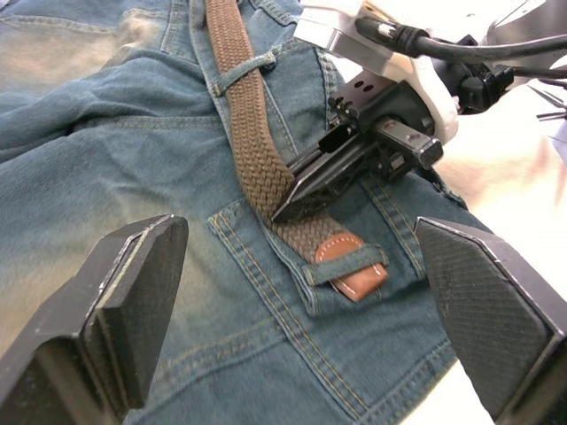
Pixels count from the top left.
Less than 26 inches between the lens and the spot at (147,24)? Yes
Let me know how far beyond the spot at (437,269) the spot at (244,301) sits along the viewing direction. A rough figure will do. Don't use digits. Three inches
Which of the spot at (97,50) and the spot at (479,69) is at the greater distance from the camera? The spot at (97,50)
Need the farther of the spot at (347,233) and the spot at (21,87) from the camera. The spot at (21,87)
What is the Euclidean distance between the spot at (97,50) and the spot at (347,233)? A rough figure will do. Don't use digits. Eleven inches
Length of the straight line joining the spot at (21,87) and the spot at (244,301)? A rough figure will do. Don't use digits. Ten inches
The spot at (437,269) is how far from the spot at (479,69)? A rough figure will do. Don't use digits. Six inches
